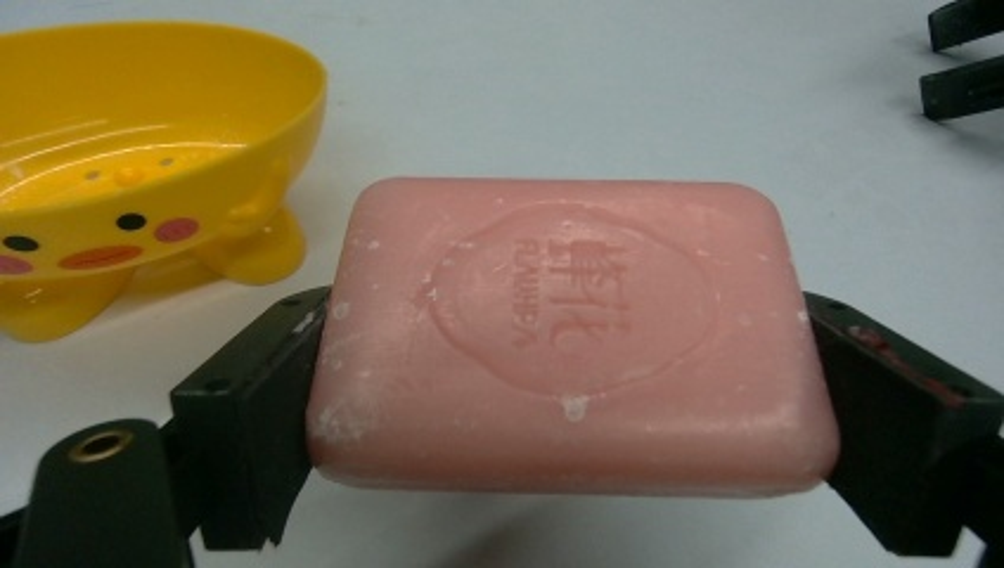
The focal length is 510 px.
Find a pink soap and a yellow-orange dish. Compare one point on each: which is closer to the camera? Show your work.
Pink soap: pixel (569, 349), depth ≈ 7.1 cm
Yellow-orange dish: pixel (162, 117), depth ≈ 16.0 cm
Compare the depths: 7.1 < 16.0
Answer: pink soap
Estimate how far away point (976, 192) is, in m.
0.23
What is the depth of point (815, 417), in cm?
6.8
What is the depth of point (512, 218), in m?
0.08
